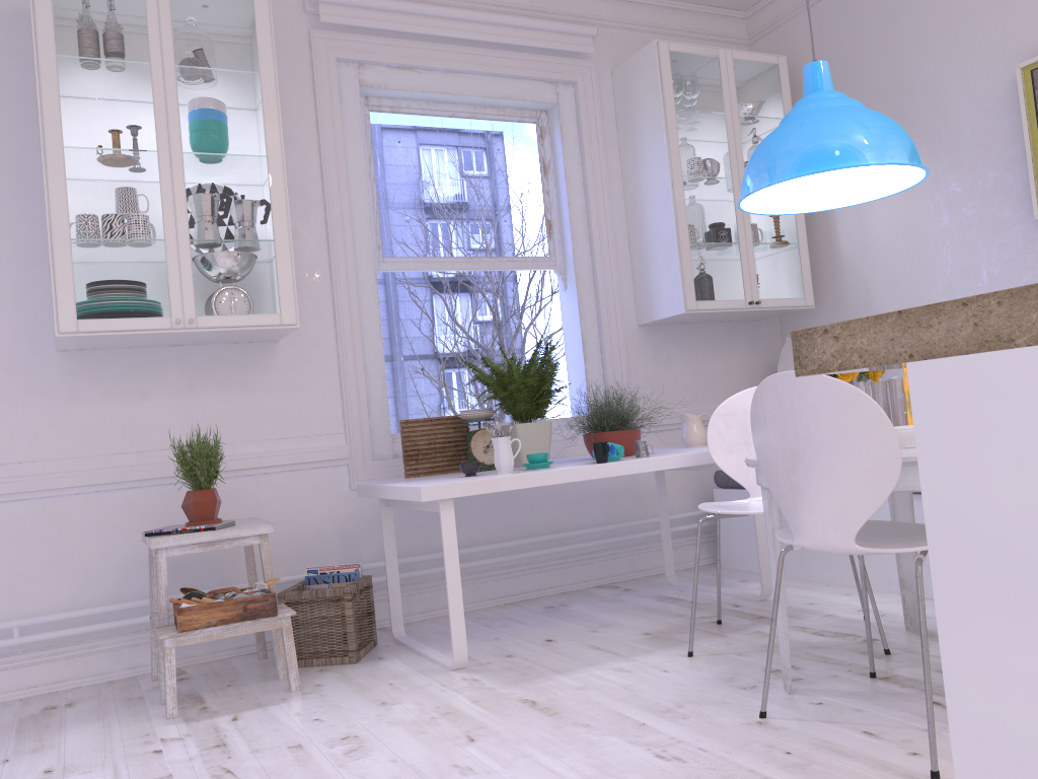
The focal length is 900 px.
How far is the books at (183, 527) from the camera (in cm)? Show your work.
Edge pixels: (143, 533), (235, 523)
Physical size ~ 31.7 cm
Size in the image = sqrt((235 - 143)**2 + (533 - 523)**2) = 93 px
Depth = focal length * physical size / size in the image = 900 * 31.7 / 93 = 306.8 cm
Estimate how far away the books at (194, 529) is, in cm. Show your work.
Edge pixels: (143, 533), (235, 523)
Physical size ~ 31.9 cm
Size in the image = sqrt((235 - 143)**2 + (533 - 523)**2) = 93 px
Depth = focal length * physical size / size in the image = 900 * 31.9 / 93 = 308.7 cm
